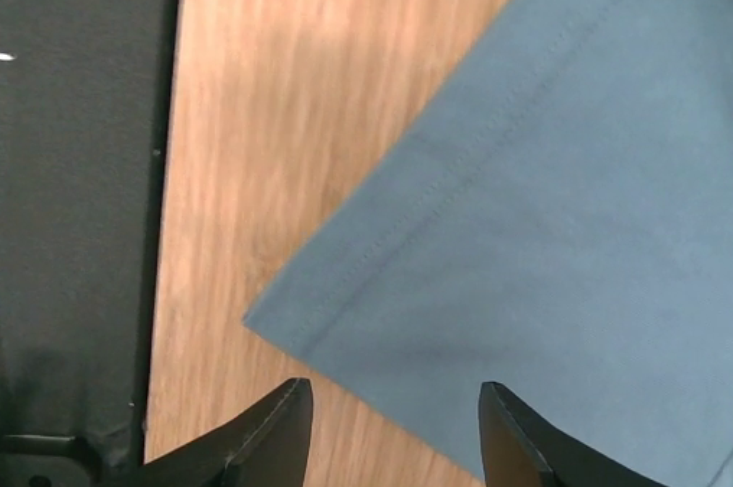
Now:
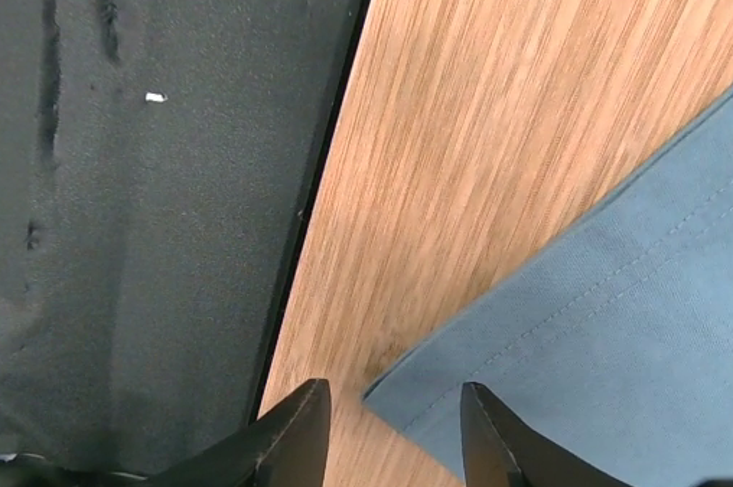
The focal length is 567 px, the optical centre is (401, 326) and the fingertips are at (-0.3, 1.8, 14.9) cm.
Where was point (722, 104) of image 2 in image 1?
[501, 17]
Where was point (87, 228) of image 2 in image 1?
out of view
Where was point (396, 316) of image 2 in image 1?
[262, 241]
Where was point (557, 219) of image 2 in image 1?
[388, 134]
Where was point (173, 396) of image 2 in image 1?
[67, 347]
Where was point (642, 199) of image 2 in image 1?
[455, 104]
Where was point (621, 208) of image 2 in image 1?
[438, 114]
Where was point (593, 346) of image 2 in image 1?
[442, 246]
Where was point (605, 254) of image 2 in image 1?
[433, 158]
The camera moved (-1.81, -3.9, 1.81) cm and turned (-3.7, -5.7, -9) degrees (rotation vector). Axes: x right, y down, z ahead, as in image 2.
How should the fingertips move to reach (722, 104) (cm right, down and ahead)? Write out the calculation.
Match in image 1: (501, 17)
Lens distortion: small
Without the rotation = (501, 17) rotated by (3.7, 5.7, 9) degrees = (619, -16)
Shift in y = -16 - 104 = -120 px
Pixels from centre = -16 - 326 = -342 px
Depth = (focal length * move down - pixels from centre * move ahead) / shift = (567 * (-3.9) - (-342) * 1.81) / (-120) = (-2211.3 - (-619.02)) / (-120) = -1592.28 / (-120) = 13.3 cm
Right of the camera = (x - centre x) * depth / focal length = (722 - 401) * 13.3 / 567 = 7.5 cm
Down from the camera = (y - centre y) * depth / focal length = (104 - 326) * 13.3 / 567 = -5.2 cm
Offset = (right, down, depth) - fingertips = (7.5, -5.2, 13.3) - (-0.3, 1.8, 14.9) = (7.8, -7.0, -1.6) cm
Would closing now pinch that exact spot? no
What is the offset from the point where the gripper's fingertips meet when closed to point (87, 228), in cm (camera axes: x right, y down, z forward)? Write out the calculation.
Match in image 1: out of view, so can't triangulate
Depth by eye: about 13.5 cm
Right of the camera = (x - centre x) * depth / focal length = (87 - 401) * 13.5 / 567 = -7.5 cm
Down from the camera = (y - centre y) * depth / focal length = (228 - 326) * 13.5 / 567 = -2.3 cm
Offset = (right, down, depth) - fingertips = (-7.5, -2.3, 13.5) - (-0.3, 1.8, 14.9) = (-7.2, -4.1, -1.4) cm
Would closing now pinch that exact spot? no
